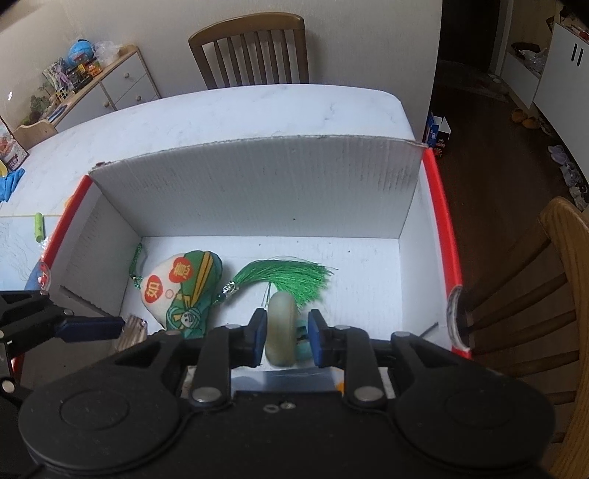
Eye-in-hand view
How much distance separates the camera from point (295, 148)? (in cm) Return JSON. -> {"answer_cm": 16.8}
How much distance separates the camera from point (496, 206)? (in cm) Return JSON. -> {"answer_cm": 106.9}
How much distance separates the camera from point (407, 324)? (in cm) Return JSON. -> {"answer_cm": 18.4}
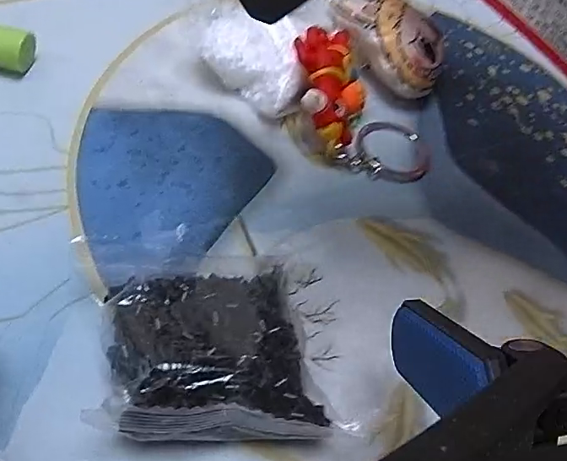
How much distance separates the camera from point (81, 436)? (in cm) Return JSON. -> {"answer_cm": 15.5}
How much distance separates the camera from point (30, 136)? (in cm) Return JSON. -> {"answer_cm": 21.3}
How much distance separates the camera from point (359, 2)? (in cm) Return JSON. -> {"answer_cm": 25.3}
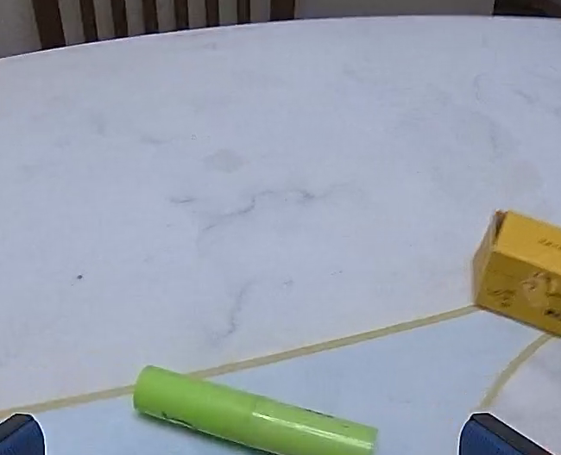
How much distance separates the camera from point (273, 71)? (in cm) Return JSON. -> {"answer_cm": 41.8}
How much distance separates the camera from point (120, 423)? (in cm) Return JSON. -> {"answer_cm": 21.2}
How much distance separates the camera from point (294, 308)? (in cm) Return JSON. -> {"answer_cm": 25.8}
